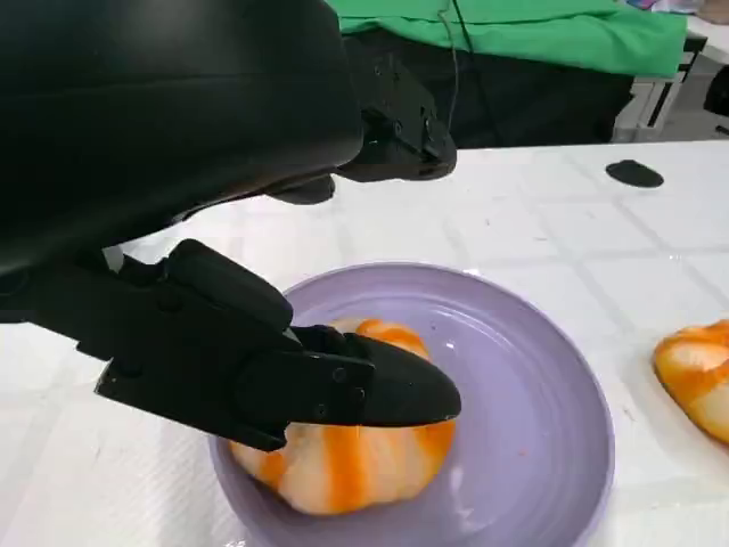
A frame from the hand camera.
Operator: At which pixel can you see any bread, and how far away, in cm? Answer in JSON.
Robot: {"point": [347, 480], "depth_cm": 17.4}
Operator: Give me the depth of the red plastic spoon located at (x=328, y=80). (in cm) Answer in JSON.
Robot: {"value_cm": null}
